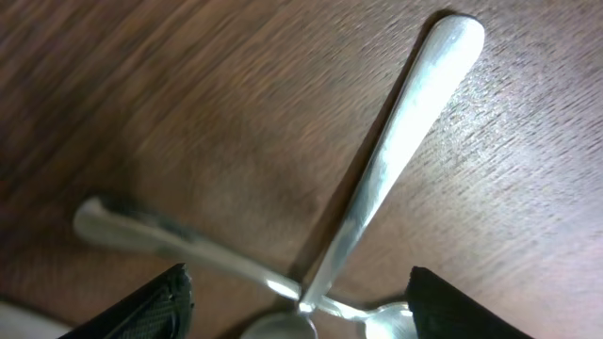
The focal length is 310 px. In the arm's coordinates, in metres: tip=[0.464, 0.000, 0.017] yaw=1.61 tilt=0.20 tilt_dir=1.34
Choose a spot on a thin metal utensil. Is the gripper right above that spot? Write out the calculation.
Thin metal utensil: pixel (453, 45)
Going straight down, the gripper lands at: (286, 232)
Offset right in the picture ≈ 0.052 m
Offset up in the picture ≈ 0.065 m
Picture right, in the arm's axes = (cos(yaw), sin(yaw)) = (cos(1.61), sin(1.61)) = (-0.039, 0.999)
Picture up, in the arm's axes = (-sin(yaw), cos(yaw)) = (-0.999, -0.039)
Move = offset right × picture right + offset up × picture up = 0.052 × (-0.039, 0.999) + 0.065 × (-0.999, -0.039) = (-0.067, 0.049) m
Target = tip + move = (0.464, 0.000) + (-0.067, 0.049) = (0.397, 0.049) m
Length of the move = √((-0.067)² + 0.049²) = 0.083 m
Lined up (within 0.02 m)? 0.083 ≥ 0.02, so no
